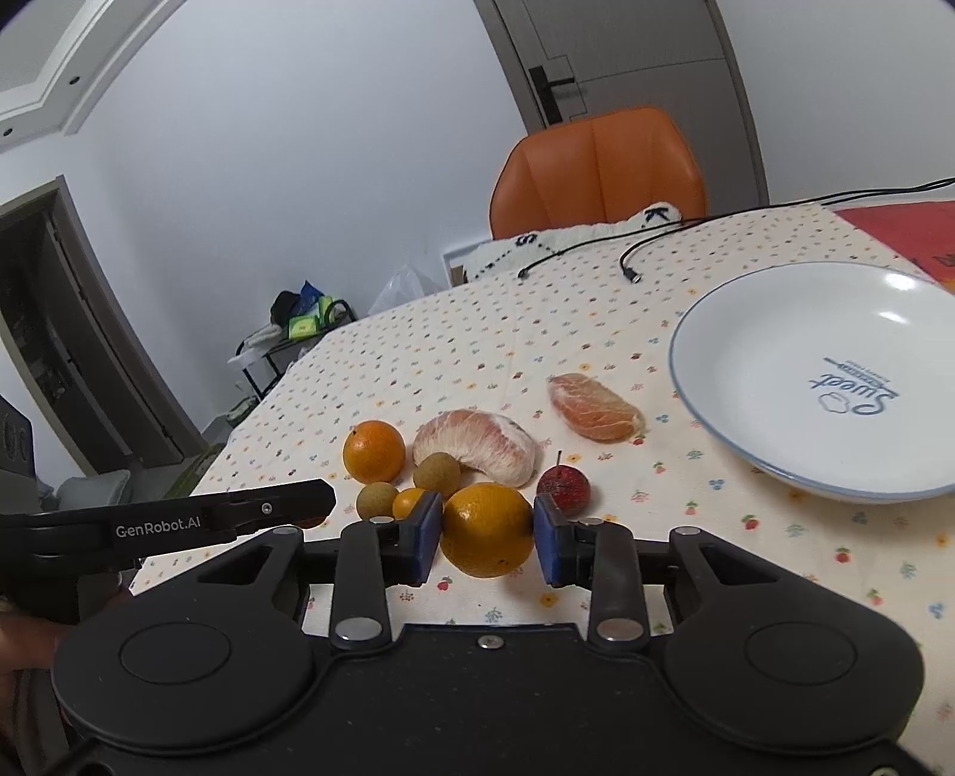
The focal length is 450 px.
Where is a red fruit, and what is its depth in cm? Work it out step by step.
Location: (565, 483)
Edges: (544, 472), (587, 504)
Size in the image = √((587 − 544)² + (504 − 472)²) = 54 px
Physical size ≈ 2.5 cm
Depth = focal length × physical size / size in the image = 450 × 2.5 / 54 = 20.8 cm
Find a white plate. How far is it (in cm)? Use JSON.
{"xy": [821, 370], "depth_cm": 20.5}
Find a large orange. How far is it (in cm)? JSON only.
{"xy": [373, 456], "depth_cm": 26.5}
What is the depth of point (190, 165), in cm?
160.2
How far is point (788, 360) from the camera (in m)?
0.22
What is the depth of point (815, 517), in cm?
14.7
